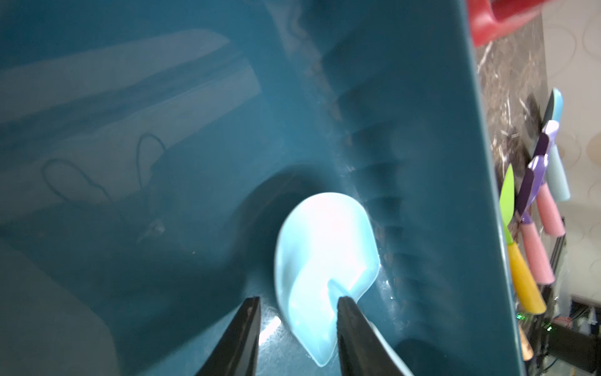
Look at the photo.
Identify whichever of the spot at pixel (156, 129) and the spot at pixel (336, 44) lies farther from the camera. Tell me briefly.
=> Probably the spot at pixel (336, 44).
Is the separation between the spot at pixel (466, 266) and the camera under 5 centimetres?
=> No
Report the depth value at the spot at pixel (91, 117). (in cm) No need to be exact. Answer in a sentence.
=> The depth is 8 centimetres.
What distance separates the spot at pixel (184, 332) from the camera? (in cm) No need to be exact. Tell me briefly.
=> Depth: 9 centimetres.
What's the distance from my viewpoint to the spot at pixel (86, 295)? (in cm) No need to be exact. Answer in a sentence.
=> It's about 8 centimetres away.
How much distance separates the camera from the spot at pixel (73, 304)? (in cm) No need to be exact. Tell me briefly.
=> About 8 centimetres from the camera.
